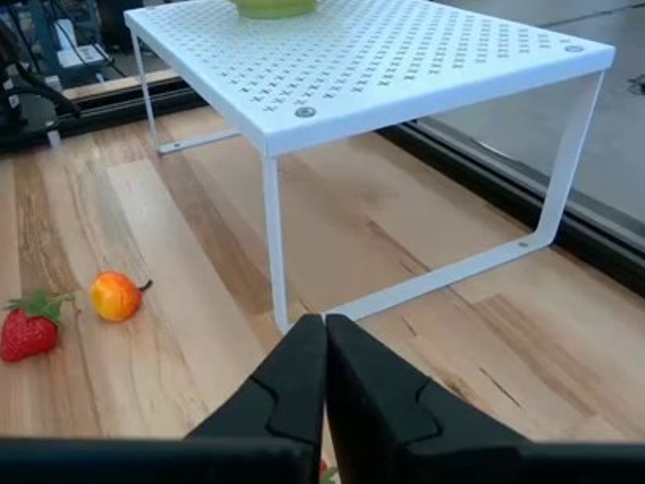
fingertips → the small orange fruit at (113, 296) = 10in.
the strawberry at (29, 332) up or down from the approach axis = Down.
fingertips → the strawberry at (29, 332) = 10in.
